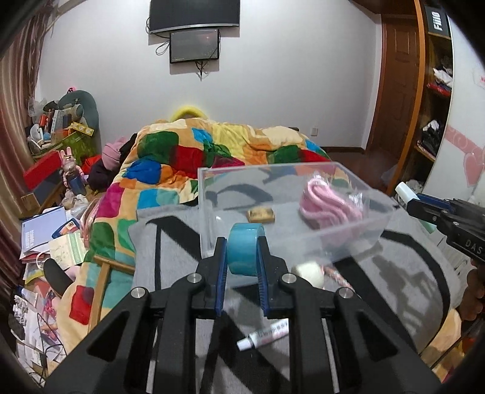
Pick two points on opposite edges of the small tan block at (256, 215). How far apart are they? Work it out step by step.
Actual size ≈ 4.3 cm
Endpoints: (246, 215), (274, 215)
Size in the image = 274 - 246 = 28 px
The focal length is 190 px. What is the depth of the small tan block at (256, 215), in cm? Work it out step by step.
Distance = focal length · actual size / size in the image = 190 · 4.3 / 28 = 29.2 cm
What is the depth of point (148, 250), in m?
0.23
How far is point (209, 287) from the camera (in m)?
0.07
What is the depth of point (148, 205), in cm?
46.5
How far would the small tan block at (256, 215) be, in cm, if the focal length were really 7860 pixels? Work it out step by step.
Distance = focal length · actual size / size in the image = 7860 · 4.3 / 28 = 1207.1 cm
